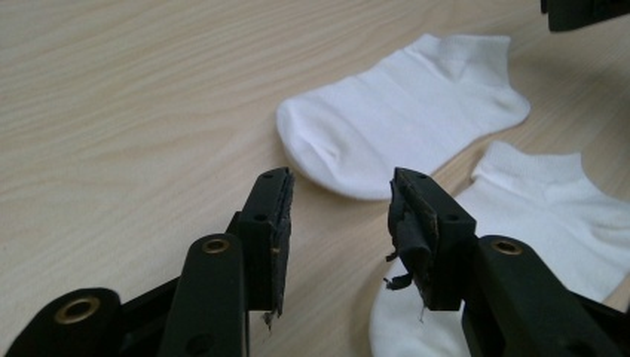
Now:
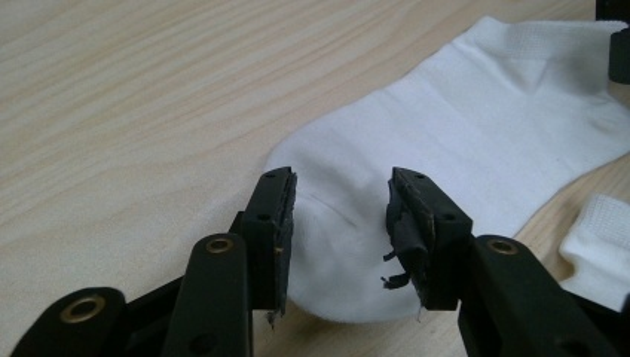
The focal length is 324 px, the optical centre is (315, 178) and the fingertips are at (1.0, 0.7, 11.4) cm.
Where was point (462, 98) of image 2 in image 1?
[409, 83]
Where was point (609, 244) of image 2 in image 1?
[503, 173]
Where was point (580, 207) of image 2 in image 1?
[484, 149]
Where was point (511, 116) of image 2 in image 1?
[442, 95]
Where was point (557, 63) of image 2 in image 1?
[472, 62]
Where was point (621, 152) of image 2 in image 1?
[516, 121]
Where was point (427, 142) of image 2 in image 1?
[384, 108]
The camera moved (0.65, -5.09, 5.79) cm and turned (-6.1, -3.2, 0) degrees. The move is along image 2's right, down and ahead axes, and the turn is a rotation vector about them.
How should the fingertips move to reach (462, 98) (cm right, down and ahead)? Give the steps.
Same point in image 1: (409, 83)
Lens distortion: small
Without the rotation = (409, 83) rotated by (6.1, 3.2, 0) degrees = (433, 42)
Parallax in y = 42 - 98 = -56 px
Pixels from centre = 42 - 178 = -136 px
Depth = (focal length * move down - pixels from centre * move ahead) / parallax = (324 * (-5.09) - (-136) * 5.79) / (-56) = (-1649.16 - (-787.44)) / (-56) = -861.72 / (-56) = 15.4 cm
Right of the camera = (x - centre x) * depth / focal length = (462 - 315) * 15.4 / 324 = 7.0 cm
Down from the camera = (y - centre y) * depth / focal length = (98 - 178) * 15.4 / 324 = -3.8 cm
Offset = (right, down, depth) - fingertips = (7.0, -3.8, 15.4) - (1.0, 0.7, 11.4) = (6.0, -4.5, 4.0) cm
If I closed now, would that point be between the fingertips? no
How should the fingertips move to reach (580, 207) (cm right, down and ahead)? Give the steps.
Same point in image 1: (484, 149)
Lens distortion: small
Without the rotation = (484, 149) rotated by (6.1, 3.2, 0) degrees = (511, 112)
Parallax in y = 112 - 207 = -95 px
Pixels from centre = 112 - 178 = -66 px
Depth = (focal length * move down - pixels from centre * move ahead) / parallax = (324 * (-5.09) - (-66) * 5.79) / (-95) = (-1649.16 - (-382.14)) / (-95) = -1267.02 / (-95) = 13.3 cm
Right of the camera = (x - centre x) * depth / focal length = (580 - 315) * 13.3 / 324 = 10.9 cm
Down from the camera = (y - centre y) * depth / focal length = (207 - 178) * 13.3 / 324 = 1.2 cm
Offset = (right, down, depth) - fingertips = (10.9, 1.2, 13.3) - (1.0, 0.7, 11.4) = (9.9, 0.5, 1.9) cm
If I closed now, would that point be between the fingertips? no
